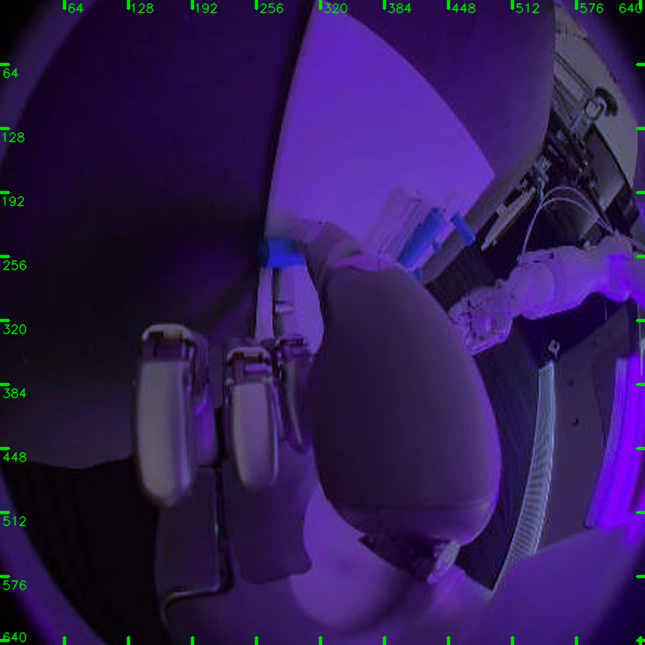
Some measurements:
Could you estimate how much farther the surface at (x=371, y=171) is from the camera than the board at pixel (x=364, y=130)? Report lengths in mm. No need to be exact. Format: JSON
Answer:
{"estimate_mm": 28}
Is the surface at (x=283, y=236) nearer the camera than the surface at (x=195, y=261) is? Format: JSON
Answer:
{"estimate": false}
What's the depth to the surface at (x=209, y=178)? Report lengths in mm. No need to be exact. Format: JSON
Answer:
{"estimate_mm": 72}
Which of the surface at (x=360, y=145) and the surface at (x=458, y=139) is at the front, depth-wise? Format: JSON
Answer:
{"estimate": "surface at (x=360, y=145)"}
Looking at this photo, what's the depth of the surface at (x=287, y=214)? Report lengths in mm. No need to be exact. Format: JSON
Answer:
{"estimate_mm": 113}
